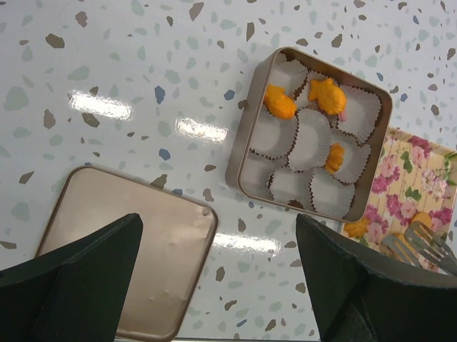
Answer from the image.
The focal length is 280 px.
Prompt: how far away is the lid from the gripper's fingertips in x, y and z? use mm and camera axes x right, y up, z backward, measuring from the fingertips.
Response: (-152, -4, -176)

